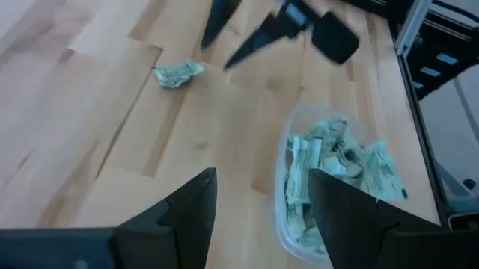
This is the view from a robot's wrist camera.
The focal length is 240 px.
The distance separating the loose sachet at pixel x=177, y=73 from the fingertips is 20.3 centimetres.
